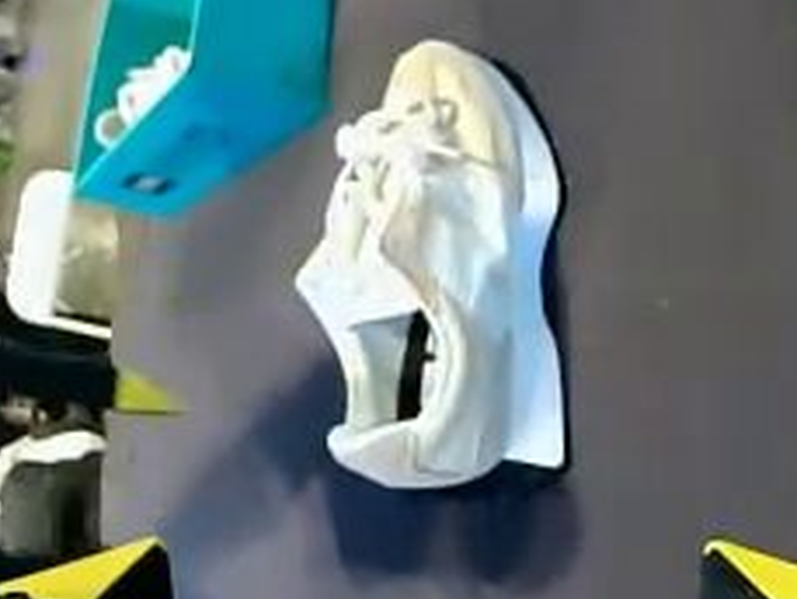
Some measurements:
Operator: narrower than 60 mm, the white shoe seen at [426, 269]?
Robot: no
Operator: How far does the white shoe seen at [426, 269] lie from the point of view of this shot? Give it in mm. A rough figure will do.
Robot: 369 mm from the camera.
